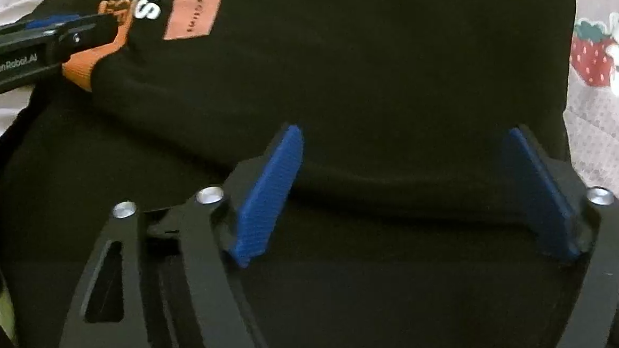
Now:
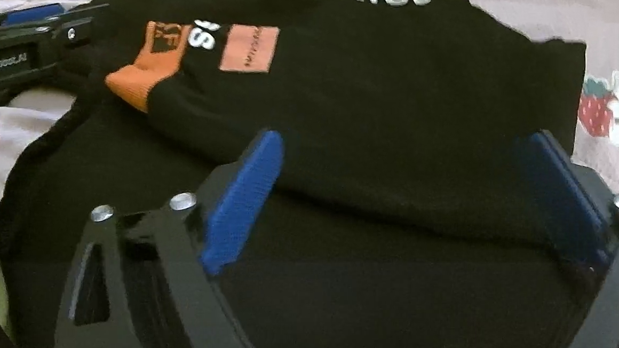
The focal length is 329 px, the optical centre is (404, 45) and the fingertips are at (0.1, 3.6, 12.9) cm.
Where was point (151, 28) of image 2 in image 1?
[103, 7]
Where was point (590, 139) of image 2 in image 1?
[588, 90]
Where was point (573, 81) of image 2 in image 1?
[562, 22]
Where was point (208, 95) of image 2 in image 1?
[149, 67]
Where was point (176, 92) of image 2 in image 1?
[120, 68]
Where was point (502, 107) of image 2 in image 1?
[478, 57]
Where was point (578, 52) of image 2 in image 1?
out of view
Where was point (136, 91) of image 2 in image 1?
[83, 71]
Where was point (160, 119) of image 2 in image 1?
[104, 98]
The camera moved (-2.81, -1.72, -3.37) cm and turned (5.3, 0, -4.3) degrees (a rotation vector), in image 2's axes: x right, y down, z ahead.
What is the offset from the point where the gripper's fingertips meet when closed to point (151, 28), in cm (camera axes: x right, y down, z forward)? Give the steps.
Same point in image 1: (103, 7)
Lens distortion: too large to triangulate
Depth by eye ~ 22.1 cm
Right of the camera ~ -21.9 cm
Down from the camera ~ -1.4 cm
From the fingertips = (right, down, depth) - fingertips = (-21.9, -1.4, 22.1) - (0.1, 3.6, 12.9) = (-22.0, -5.0, 9.2) cm
Between the fingers? no
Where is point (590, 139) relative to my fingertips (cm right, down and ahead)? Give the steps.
Same point in image 1: (588, 90)
Lens distortion: too large to triangulate
Depth by eye ~ 22.2 cm
Right of the camera ~ 14.7 cm
Down from the camera ~ 7.5 cm
From the fingertips = (right, down, depth) - fingertips = (14.7, 7.5, 22.2) - (0.1, 3.6, 12.9) = (14.6, 3.9, 9.3) cm
Between the fingers? no
